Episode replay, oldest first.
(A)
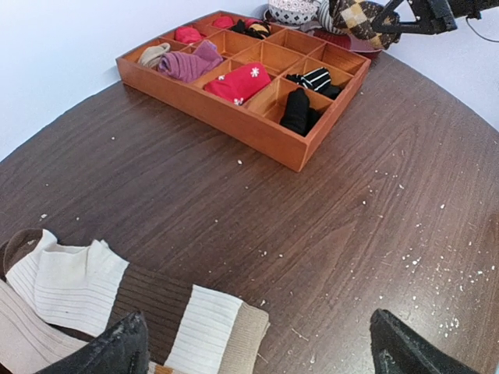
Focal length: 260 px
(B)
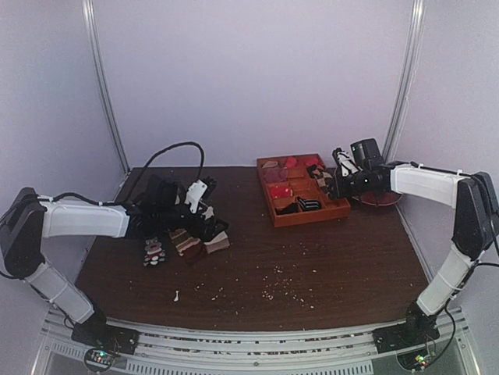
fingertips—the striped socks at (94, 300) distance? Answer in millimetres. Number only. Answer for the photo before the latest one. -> 188
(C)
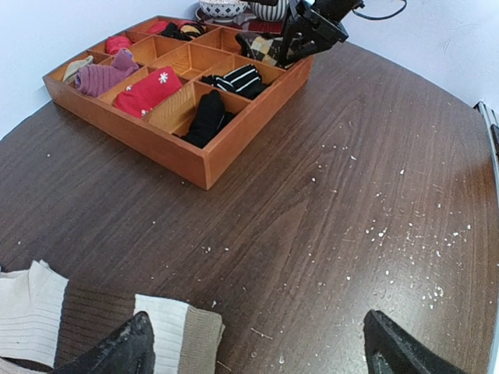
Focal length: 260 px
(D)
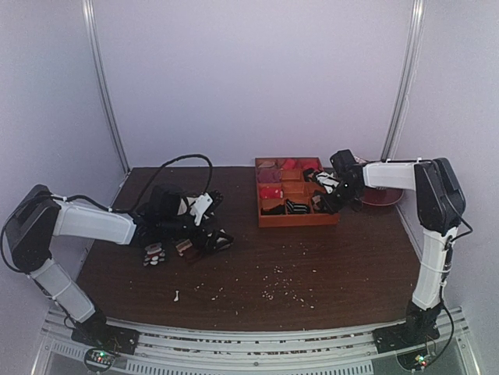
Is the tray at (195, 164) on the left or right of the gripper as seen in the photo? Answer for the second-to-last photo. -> left
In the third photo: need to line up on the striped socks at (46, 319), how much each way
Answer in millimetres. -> 178 to the left; 74 down
